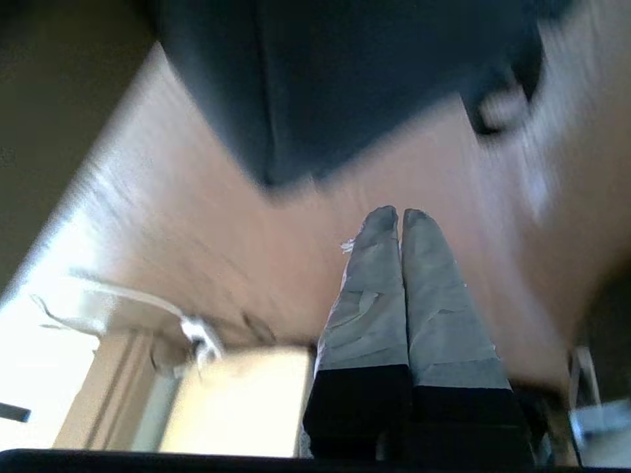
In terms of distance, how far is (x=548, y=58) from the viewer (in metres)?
0.363

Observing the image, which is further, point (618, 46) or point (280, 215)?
point (280, 215)

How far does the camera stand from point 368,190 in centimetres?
55.7

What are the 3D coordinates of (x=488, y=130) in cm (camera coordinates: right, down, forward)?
(17.8, -11.0, 42.6)

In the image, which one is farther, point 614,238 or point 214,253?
point 214,253

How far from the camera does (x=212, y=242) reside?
0.731 meters

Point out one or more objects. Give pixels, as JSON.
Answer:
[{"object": "bag", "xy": [353, 79]}]

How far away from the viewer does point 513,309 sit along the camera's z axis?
0.722 meters

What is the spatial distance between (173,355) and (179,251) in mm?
456

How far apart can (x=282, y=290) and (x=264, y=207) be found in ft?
0.707

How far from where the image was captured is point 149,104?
19.61 inches

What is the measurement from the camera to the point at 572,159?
1.486 feet

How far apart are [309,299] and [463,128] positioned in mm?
452

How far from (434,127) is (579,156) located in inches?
6.54

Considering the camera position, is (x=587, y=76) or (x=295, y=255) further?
(x=295, y=255)

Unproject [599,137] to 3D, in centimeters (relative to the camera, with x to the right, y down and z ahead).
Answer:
(30.0, -10.5, 42.3)

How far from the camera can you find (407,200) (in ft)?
1.831

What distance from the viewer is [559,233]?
1.807 feet
